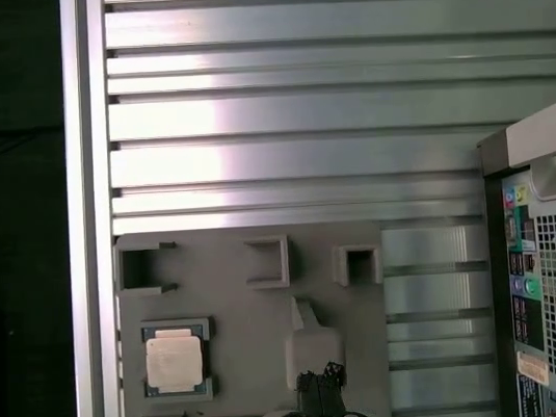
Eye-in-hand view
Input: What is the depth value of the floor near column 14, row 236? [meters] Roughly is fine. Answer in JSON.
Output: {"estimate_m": 1.19}
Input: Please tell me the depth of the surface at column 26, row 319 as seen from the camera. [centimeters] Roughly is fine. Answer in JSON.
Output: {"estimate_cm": 117}
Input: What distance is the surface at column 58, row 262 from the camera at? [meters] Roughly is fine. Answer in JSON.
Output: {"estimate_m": 1.18}
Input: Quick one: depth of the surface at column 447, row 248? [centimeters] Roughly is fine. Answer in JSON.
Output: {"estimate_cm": 34}
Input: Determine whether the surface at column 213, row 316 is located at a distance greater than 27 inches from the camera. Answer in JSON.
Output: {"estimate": false}
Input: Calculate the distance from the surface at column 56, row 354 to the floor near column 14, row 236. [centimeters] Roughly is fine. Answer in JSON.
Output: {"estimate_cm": 36}
